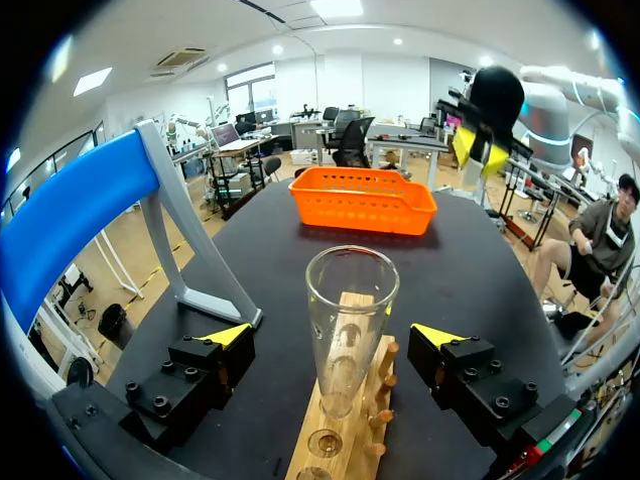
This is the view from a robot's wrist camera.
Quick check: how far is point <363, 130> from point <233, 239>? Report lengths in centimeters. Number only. 132.7
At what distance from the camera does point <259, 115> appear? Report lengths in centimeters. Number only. 474.8
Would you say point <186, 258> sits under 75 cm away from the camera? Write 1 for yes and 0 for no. 0
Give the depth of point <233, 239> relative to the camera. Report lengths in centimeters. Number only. 43.8
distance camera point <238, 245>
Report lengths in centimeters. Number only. 41.9
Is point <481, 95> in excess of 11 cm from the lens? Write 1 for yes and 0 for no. 1
